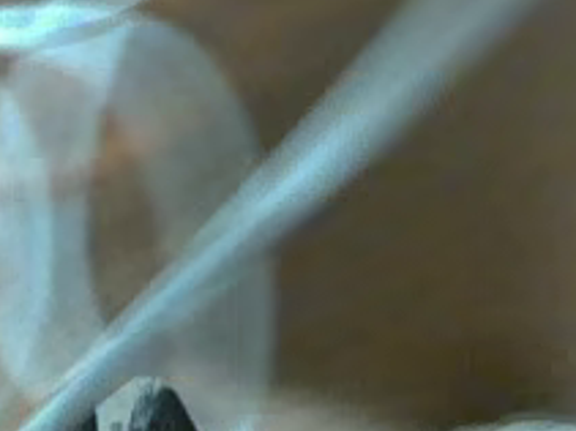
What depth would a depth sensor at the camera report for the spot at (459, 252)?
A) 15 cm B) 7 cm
A
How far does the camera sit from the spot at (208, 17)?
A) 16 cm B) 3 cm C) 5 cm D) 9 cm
A
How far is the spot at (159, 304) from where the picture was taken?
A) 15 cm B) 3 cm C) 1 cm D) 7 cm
A
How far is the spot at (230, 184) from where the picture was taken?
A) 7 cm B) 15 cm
B
